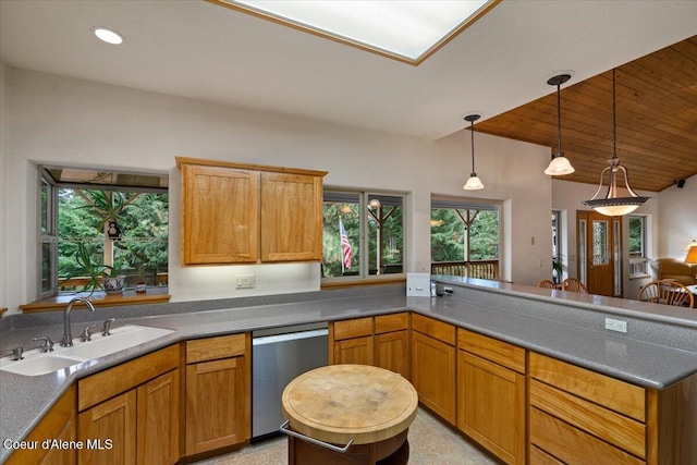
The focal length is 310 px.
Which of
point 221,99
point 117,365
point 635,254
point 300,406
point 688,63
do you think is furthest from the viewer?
point 635,254

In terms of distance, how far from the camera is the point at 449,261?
559cm

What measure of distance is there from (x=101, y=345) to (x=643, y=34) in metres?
3.78

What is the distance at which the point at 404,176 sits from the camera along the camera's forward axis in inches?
144

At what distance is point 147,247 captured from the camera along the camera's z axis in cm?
297

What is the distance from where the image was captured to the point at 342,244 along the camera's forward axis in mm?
3447

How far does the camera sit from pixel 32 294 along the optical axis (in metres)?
2.26

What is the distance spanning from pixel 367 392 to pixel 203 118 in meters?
2.53

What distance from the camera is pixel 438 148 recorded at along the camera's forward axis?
3893 millimetres

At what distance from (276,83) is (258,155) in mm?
737

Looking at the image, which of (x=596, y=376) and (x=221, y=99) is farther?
(x=221, y=99)

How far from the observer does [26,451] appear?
1076 millimetres

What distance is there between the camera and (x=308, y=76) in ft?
7.57

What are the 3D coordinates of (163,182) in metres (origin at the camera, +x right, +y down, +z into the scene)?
(-1.80, -0.49, 3.04)

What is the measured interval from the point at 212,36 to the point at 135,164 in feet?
4.12

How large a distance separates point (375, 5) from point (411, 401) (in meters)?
2.08

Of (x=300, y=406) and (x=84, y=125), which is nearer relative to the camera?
(x=300, y=406)

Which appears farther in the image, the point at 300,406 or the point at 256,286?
the point at 256,286

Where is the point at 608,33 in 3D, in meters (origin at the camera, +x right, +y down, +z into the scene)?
(1.48, -1.14, 1.79)

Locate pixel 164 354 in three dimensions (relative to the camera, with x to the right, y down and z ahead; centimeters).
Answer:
(-115, 76, 195)

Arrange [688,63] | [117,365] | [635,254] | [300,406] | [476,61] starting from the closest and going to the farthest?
[300,406], [117,365], [476,61], [688,63], [635,254]

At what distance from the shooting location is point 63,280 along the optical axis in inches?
109

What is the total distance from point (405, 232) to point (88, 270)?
3.07m
